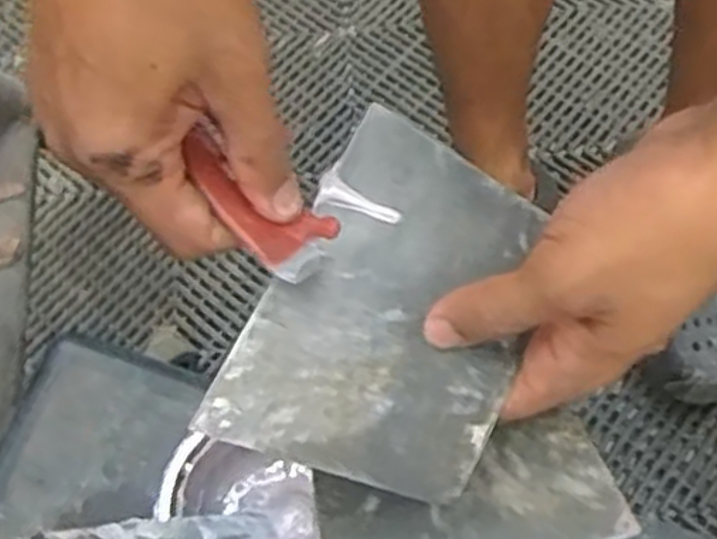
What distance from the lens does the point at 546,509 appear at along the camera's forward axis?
1.163 ft

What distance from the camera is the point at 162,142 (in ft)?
1.04

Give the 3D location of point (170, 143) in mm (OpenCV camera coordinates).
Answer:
(-64, -43, 320)

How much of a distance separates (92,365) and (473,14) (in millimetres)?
395

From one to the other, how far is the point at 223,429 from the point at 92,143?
11.4 cm

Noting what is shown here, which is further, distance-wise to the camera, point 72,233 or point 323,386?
point 72,233

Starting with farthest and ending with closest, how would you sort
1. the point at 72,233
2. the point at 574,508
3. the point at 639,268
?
the point at 72,233, the point at 574,508, the point at 639,268

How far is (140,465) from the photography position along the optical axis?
2.032ft

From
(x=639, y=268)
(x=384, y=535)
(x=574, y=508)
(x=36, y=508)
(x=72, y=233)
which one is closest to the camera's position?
(x=639, y=268)

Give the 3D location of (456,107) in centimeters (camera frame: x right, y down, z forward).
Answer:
(8.9, -14.7, 82.8)

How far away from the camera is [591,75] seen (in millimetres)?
1096

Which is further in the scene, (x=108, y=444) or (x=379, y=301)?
(x=108, y=444)

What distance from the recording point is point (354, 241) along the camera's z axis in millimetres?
366

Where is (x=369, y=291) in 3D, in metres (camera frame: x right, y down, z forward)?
(0.004, 0.008, 0.360)

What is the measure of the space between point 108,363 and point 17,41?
716mm

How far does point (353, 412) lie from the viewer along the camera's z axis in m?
0.35

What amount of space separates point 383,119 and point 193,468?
0.733 ft

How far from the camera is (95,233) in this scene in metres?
1.05

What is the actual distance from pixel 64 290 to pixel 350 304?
73.1 cm

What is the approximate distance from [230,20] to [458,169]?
113 mm

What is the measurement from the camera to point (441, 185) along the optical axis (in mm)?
371

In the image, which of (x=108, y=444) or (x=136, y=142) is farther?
(x=108, y=444)

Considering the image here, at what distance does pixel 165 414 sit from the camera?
25.08 inches
